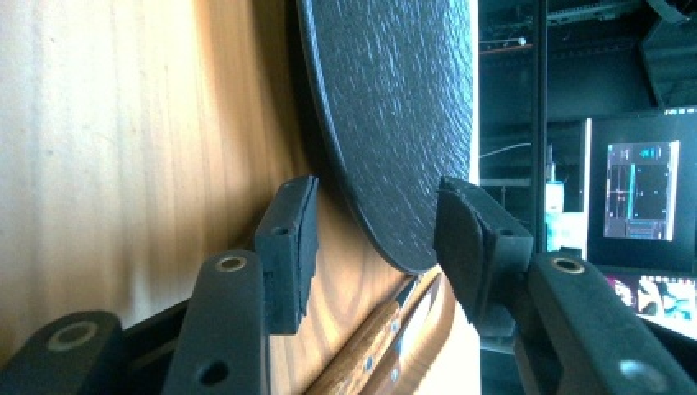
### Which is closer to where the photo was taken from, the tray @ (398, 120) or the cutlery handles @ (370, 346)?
The cutlery handles.

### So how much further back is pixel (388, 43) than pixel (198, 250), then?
76 millimetres.

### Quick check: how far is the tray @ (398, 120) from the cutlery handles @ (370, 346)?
101 millimetres.

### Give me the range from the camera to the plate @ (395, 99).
168 millimetres.

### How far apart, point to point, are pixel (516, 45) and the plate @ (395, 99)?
1860 millimetres.

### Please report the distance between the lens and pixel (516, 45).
1706 millimetres.

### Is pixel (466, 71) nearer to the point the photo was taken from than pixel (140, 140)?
No.

